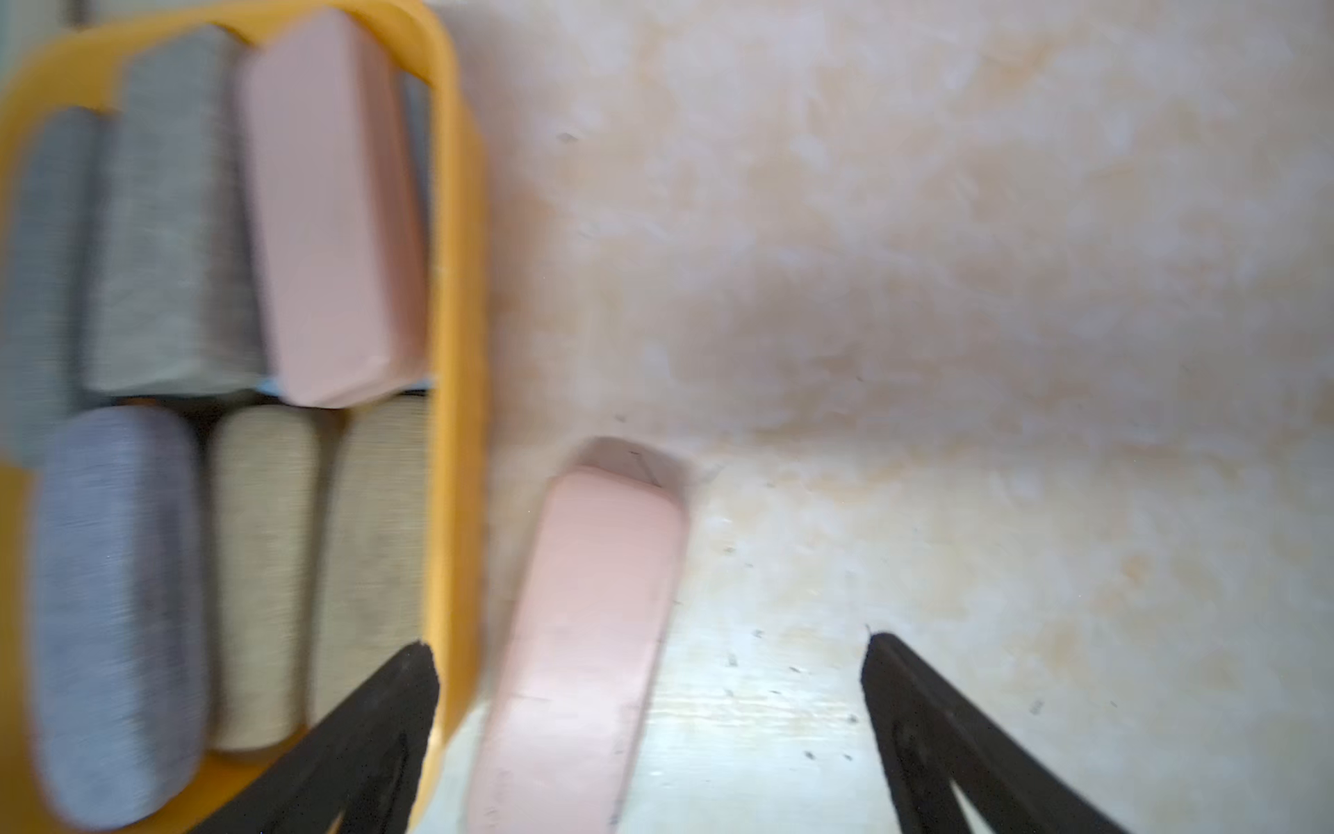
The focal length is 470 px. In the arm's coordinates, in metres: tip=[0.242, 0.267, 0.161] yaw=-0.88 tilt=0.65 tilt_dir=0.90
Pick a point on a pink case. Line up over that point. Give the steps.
Pink case: pixel (335, 213)
Going straight down, the gripper lands at: (701, 568)
Error right in the image: about -0.158 m
Error up in the image: about 0.150 m
Image right, in the arm's axes = (cos(yaw), sin(yaw)) = (cos(-0.88), sin(-0.88)) = (0.637, -0.771)
Image up, in the arm's axes = (-sin(yaw), cos(yaw)) = (0.771, 0.637)
Move = error right * image right + error up * image up = -0.158 * (0.637, -0.771) + 0.150 * (0.771, 0.637) = (0.015, 0.217) m
New position = tip + move = (0.242, 0.267) + (0.015, 0.217) = (0.257, 0.484) m
Length of the move = sqrt(0.015^2 + 0.217^2) = 0.218 m
Lined up to begin with (within 0.02 m)? 0.218 >= 0.02, so no
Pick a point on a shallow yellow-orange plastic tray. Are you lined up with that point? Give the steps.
Shallow yellow-orange plastic tray: pixel (419, 50)
Going straight down, the gripper lands at: (701, 568)
Error right in the image: about -0.131 m
Error up in the image: about 0.234 m
Image right, in the arm's axes = (cos(yaw), sin(yaw)) = (cos(-0.88), sin(-0.88)) = (0.637, -0.771)
Image up, in the arm's axes = (-sin(yaw), cos(yaw)) = (0.771, 0.637)
Move = error right * image right + error up * image up = -0.131 * (0.637, -0.771) + 0.234 * (0.771, 0.637) = (0.097, 0.250) m
New position = tip + move = (0.242, 0.267) + (0.097, 0.250) = (0.339, 0.517) m
Length of the move = sqrt(0.097^2 + 0.250^2) = 0.268 m
Lined up (within 0.02 m)? 0.268 >= 0.02, so no
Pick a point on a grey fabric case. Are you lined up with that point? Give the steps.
Grey fabric case: pixel (174, 340)
Going straight down, the gripper lands at: (701, 568)
Error right in the image: about -0.231 m
Error up in the image: about 0.097 m
Image right, in the arm's axes = (cos(yaw), sin(yaw)) = (cos(-0.88), sin(-0.88)) = (0.637, -0.771)
Image up, in the arm's axes = (-sin(yaw), cos(yaw)) = (0.771, 0.637)
Move = error right * image right + error up * image up = -0.231 * (0.637, -0.771) + 0.097 * (0.771, 0.637) = (-0.072, 0.240) m
New position = tip + move = (0.242, 0.267) + (-0.072, 0.240) = (0.170, 0.507) m
Length of the move = sqrt((-0.072)^2 + 0.240^2) = 0.251 m
Lined up (within 0.02 m)? 0.251 >= 0.02, so no
